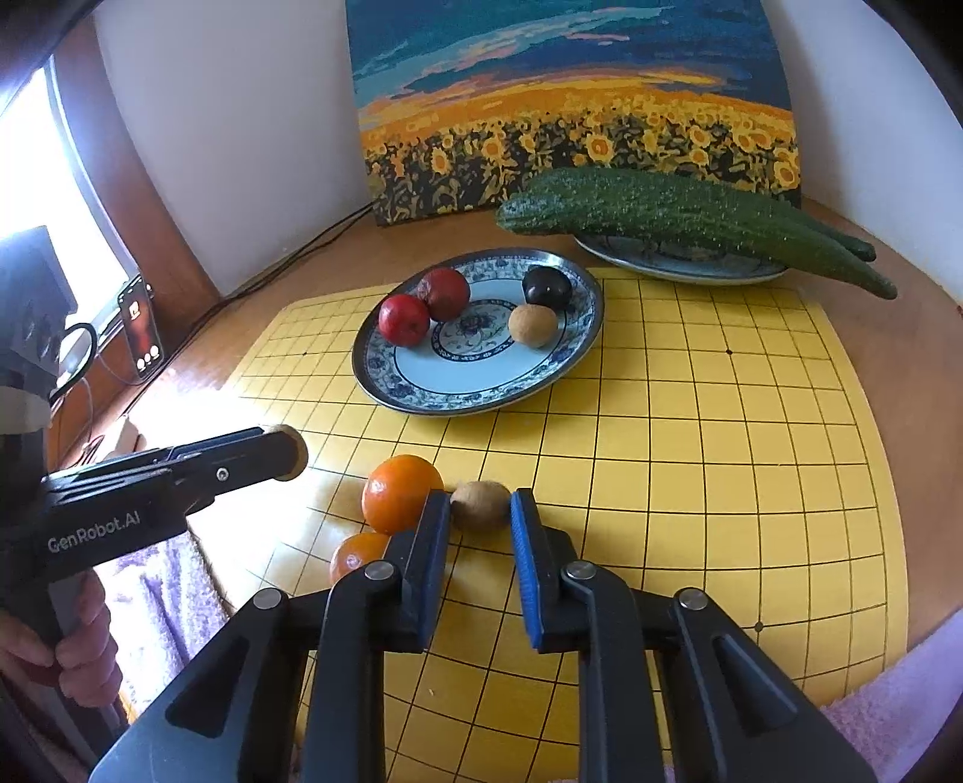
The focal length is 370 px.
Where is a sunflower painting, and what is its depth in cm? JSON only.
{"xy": [572, 103], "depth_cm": 26.6}
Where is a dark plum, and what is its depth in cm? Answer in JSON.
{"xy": [546, 286], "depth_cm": 19.0}
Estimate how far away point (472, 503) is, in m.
0.124
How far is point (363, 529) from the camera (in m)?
0.153
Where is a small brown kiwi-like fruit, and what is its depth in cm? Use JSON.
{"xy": [480, 505], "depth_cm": 12.4}
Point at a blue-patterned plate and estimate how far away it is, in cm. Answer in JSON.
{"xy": [386, 368], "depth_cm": 20.9}
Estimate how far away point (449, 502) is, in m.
0.117
